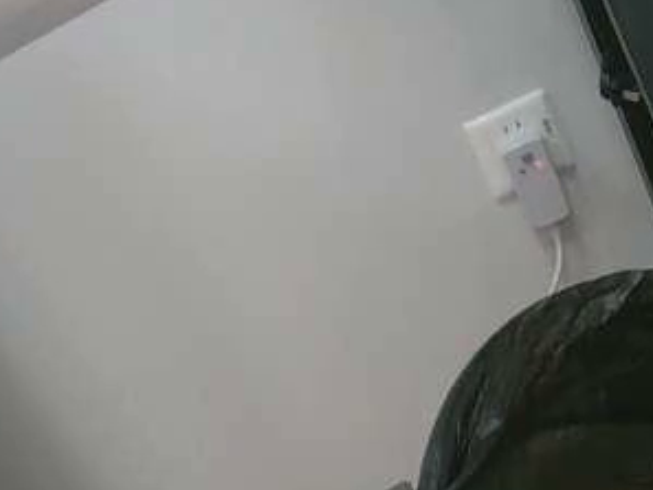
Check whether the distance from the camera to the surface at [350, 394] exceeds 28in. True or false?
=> true
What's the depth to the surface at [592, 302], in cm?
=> 27.9
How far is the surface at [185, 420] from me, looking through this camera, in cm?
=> 96.6
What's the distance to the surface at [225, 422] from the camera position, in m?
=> 0.964
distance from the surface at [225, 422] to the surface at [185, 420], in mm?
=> 44
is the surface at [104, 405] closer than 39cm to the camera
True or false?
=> false
